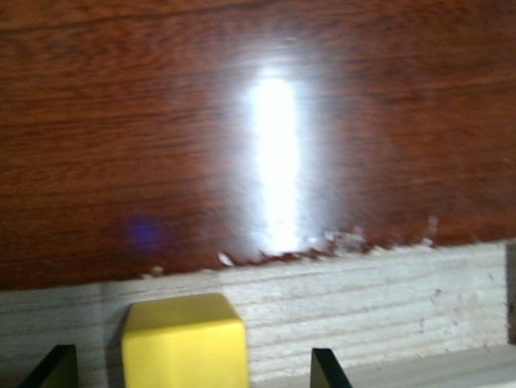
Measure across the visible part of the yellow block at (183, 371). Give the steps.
Physical size ≈ 5.0 cm
Edges: (125, 378), (247, 365)
Apparent size = √((247 − 125)² + (378 − 365)²) = 123 px
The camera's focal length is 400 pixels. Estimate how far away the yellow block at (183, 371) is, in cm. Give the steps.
Distance from the camera = focal length × physical size / apparent size = 400 × 5.0 / 123 = 16.3 cm
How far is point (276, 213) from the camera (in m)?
0.126
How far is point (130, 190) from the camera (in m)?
0.120
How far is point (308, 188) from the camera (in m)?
0.129
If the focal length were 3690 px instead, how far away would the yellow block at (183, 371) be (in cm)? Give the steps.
Distance from the camera = focal length × physical size / apparent size = 3690 × 5.0 / 123 = 150.0 cm
